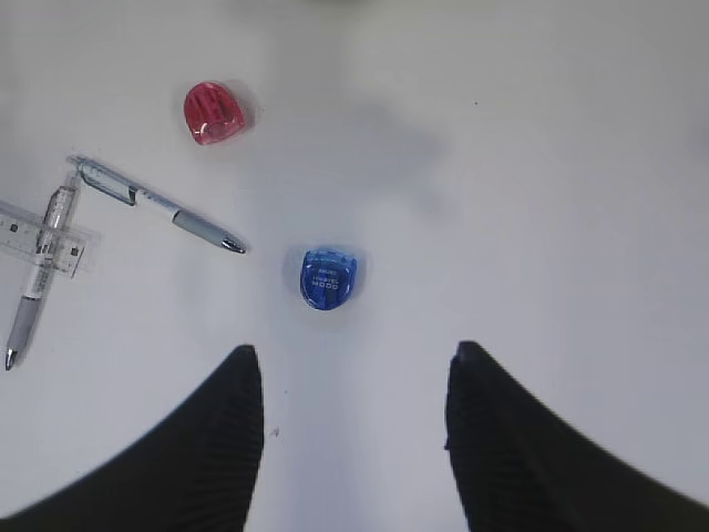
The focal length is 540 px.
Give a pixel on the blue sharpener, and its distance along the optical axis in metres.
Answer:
[329,278], 0.370 metres

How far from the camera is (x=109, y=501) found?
65 millimetres

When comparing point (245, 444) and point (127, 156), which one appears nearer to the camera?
point (245, 444)

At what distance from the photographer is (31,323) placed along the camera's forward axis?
40.2cm

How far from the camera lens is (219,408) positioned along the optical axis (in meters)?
0.089

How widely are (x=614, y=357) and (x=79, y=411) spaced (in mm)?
380

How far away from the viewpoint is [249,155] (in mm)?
399

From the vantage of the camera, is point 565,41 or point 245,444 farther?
point 565,41

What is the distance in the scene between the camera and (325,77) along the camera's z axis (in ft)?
1.305

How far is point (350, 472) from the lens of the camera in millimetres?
380

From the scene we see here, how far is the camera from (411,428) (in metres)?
0.378

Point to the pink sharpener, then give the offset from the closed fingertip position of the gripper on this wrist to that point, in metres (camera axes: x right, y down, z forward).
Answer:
(212, 111), offset (-0.102, -0.120, 0.266)

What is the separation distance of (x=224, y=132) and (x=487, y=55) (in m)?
0.196

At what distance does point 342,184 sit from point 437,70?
106 millimetres

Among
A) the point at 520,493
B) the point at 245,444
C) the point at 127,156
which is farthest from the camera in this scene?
the point at 127,156

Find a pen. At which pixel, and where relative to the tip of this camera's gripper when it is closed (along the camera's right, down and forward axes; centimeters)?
(156,204), offset (-14.4, -5.5, 27.4)

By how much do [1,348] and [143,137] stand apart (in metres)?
0.188

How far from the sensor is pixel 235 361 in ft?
0.353

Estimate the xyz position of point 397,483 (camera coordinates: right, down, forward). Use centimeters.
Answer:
(2.8, 16.5, 37.7)

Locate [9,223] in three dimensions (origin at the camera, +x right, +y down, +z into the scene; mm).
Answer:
(-256, -16, 404)
